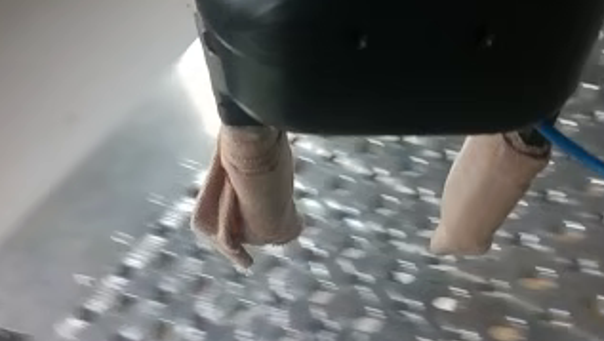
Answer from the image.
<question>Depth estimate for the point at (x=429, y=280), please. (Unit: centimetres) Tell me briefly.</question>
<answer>It's roughly 19.2 centimetres from the lens.</answer>
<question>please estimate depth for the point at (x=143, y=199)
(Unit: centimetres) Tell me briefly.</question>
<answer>The depth is 24.3 centimetres.</answer>
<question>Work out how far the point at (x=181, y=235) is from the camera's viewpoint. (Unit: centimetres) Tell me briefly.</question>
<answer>About 22.8 centimetres.</answer>
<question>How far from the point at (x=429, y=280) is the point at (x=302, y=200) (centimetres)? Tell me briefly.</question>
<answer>~5.9 centimetres</answer>
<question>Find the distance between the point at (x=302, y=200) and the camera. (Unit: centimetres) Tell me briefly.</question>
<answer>Maybe 22.4 centimetres.</answer>
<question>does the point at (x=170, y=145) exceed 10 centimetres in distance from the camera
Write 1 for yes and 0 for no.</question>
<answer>1</answer>
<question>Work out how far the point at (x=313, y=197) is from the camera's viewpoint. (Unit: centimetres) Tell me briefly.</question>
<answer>It's roughly 22.3 centimetres from the lens.</answer>
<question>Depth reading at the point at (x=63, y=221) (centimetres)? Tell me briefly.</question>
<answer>The point at (x=63, y=221) sits about 24.6 centimetres away.</answer>
